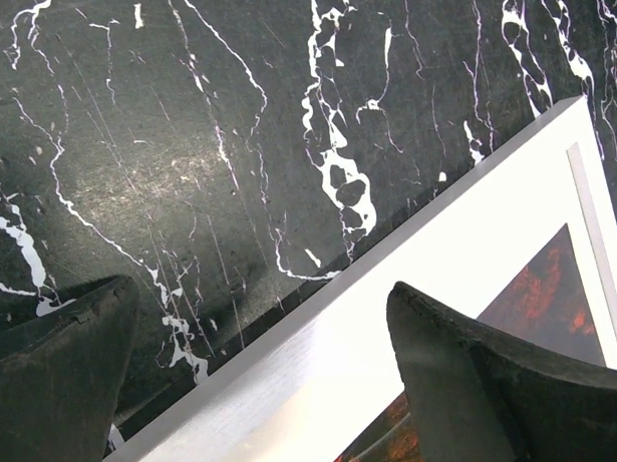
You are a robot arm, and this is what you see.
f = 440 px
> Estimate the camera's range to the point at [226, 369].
0.165 metres
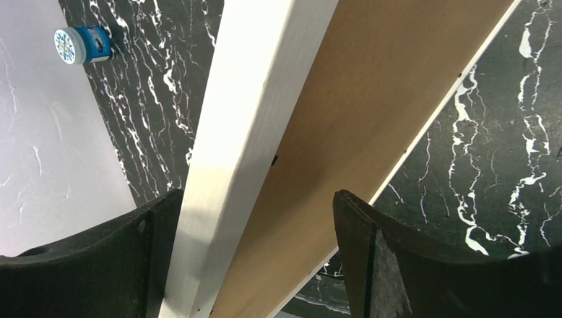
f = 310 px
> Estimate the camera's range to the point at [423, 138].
0.372 metres
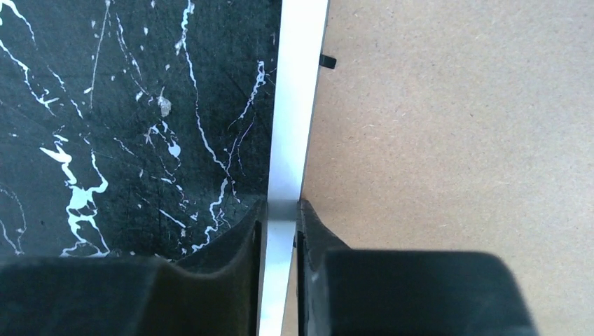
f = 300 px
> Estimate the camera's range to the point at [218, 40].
0.120 metres
